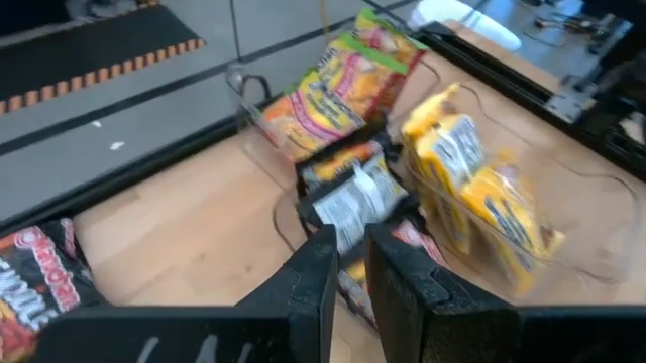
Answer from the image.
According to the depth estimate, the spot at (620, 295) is 40.2 cm from the camera.
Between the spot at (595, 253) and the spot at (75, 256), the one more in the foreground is the spot at (75, 256).
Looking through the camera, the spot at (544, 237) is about 39.3 cm away.
